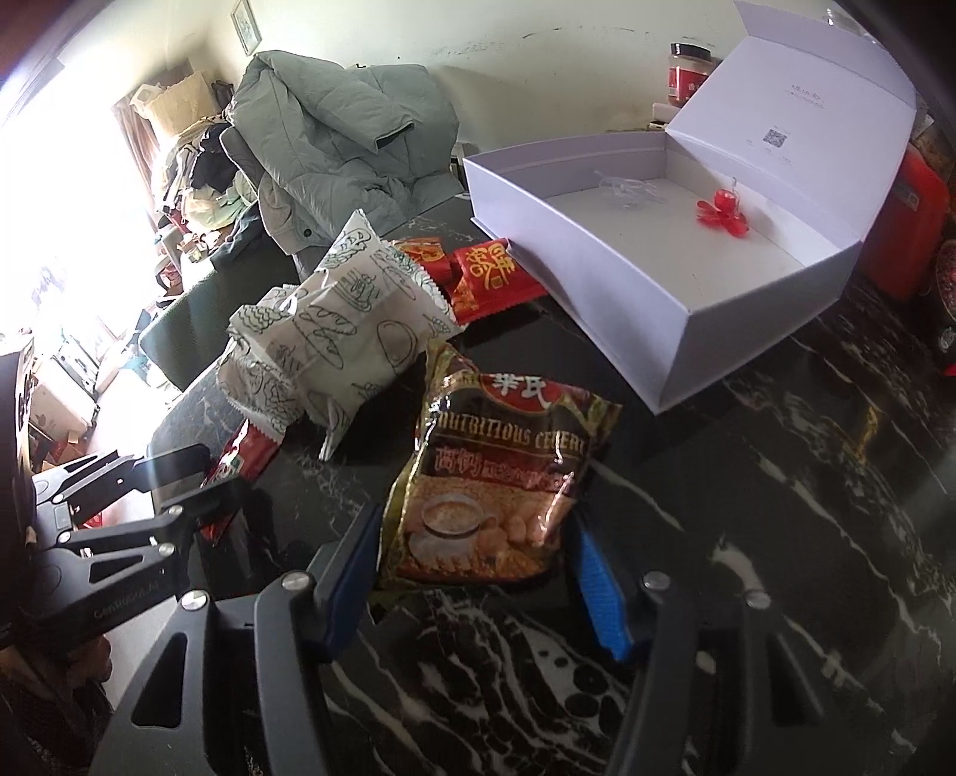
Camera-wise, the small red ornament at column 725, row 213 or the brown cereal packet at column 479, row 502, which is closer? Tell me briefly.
The brown cereal packet is closer to the camera.
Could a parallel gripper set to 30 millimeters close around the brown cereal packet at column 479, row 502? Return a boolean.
False
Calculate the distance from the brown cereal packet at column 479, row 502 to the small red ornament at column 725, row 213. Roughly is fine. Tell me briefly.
Somewhere around 307 millimeters.
